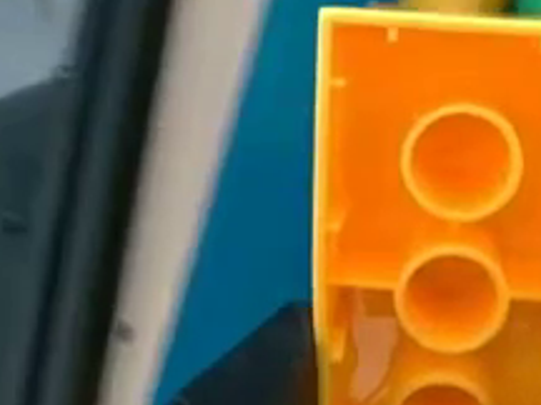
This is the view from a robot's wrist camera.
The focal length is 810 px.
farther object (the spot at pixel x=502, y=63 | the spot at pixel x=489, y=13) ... The spot at pixel x=489, y=13.
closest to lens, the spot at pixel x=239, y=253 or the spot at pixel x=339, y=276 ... The spot at pixel x=339, y=276.
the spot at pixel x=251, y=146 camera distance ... 0.164 metres.
